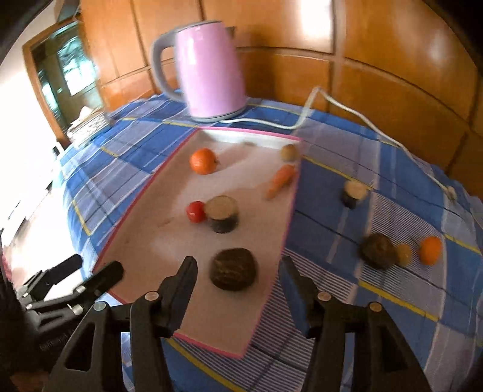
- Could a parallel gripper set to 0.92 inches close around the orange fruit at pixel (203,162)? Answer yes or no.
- no
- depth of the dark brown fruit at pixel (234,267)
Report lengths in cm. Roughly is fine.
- 16 centimeters
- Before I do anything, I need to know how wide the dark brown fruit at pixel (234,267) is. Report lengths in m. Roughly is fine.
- 0.04 meters
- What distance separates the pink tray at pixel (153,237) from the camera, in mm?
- 212 millimeters
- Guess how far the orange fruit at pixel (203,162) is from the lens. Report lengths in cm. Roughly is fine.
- 24 centimeters
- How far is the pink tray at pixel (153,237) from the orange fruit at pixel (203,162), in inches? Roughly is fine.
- 5 inches
